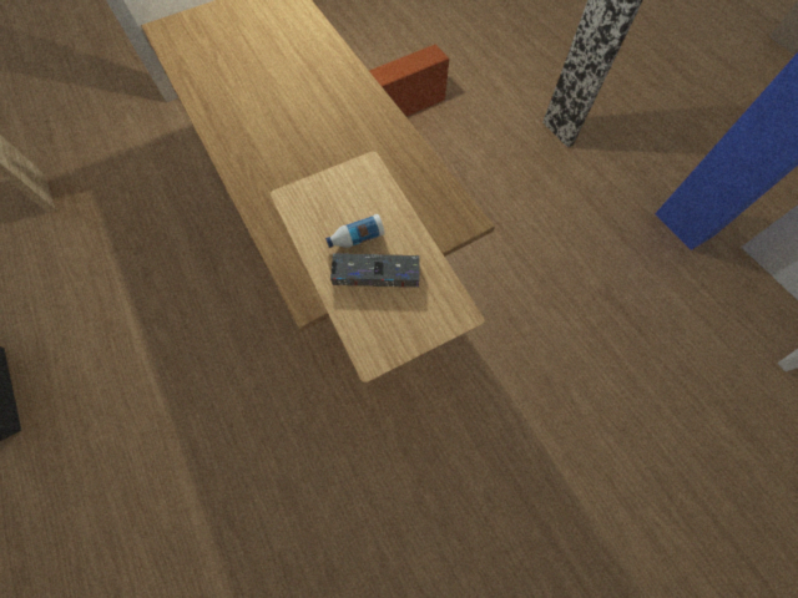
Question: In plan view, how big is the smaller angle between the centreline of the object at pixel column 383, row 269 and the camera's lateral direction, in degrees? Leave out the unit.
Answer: 2

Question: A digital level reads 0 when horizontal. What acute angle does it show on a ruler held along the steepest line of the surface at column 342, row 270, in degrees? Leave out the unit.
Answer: 0

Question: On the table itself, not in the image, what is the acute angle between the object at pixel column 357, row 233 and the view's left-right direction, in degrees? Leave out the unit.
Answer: 23

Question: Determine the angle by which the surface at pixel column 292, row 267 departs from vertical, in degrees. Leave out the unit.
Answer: 90

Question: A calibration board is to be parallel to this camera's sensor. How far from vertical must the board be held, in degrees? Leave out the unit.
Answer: 65

